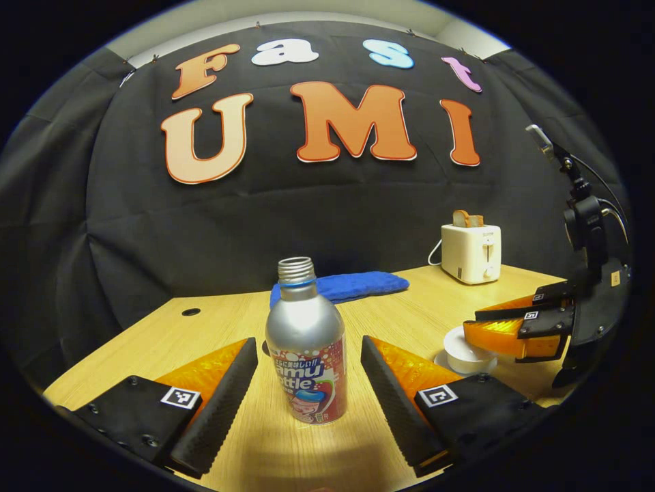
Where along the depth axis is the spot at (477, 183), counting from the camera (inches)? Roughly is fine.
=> About 23 inches.
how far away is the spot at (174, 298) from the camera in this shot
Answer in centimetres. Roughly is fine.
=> About 57 centimetres.
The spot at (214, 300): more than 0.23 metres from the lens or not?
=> Yes.
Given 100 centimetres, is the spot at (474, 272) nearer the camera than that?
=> Yes.
